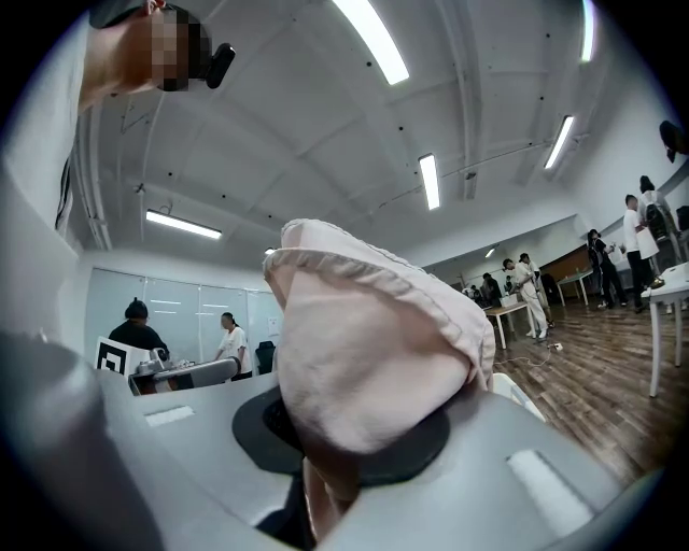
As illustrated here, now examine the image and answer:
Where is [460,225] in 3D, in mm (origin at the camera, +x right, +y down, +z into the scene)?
(2555, -1142, 3065)

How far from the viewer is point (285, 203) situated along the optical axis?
298.2 cm

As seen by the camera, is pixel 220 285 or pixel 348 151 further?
pixel 220 285

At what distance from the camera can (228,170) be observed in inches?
77.04

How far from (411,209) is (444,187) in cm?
92.2

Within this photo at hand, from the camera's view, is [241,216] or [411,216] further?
[411,216]

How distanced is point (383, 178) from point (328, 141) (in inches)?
50.31

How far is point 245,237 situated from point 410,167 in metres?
3.81

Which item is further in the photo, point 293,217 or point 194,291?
point 293,217

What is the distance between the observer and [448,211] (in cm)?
322.7

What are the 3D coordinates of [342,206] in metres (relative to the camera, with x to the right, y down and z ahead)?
(-0.040, -1.550, 3.376)

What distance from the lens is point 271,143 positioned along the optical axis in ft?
5.87

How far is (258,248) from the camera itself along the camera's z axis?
400.8 centimetres

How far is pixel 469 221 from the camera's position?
2949 millimetres

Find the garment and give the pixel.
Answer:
[366, 356]

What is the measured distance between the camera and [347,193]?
3.04m

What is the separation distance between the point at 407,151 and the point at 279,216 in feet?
9.20

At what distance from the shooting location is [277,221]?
3.42 m
